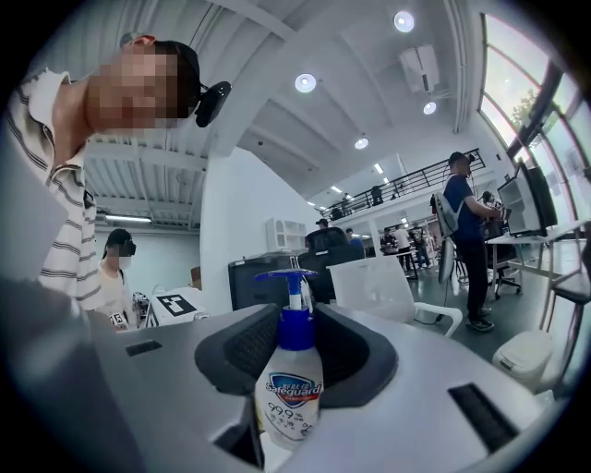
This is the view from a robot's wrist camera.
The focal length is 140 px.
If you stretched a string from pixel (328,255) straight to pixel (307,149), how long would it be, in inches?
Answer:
240.2 in
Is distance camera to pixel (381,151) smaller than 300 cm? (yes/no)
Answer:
No
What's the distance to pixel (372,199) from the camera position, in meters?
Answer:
5.346 m
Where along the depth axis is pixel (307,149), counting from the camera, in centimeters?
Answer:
557.9 cm
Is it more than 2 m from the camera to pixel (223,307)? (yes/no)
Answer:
No
